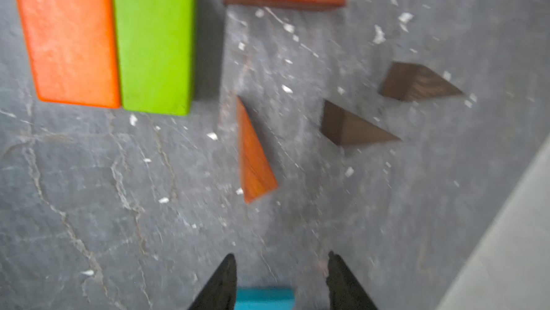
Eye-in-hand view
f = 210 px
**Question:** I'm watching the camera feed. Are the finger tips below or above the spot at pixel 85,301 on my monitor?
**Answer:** above

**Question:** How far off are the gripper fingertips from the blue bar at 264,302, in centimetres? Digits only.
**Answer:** 15.9

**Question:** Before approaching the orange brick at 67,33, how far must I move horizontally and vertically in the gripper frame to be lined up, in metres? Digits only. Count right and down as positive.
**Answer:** [-0.086, -0.088]

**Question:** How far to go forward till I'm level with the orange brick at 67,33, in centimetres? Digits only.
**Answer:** 2.7

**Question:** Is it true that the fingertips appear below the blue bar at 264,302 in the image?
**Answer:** no

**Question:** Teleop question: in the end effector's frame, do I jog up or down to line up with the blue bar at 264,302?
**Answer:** down

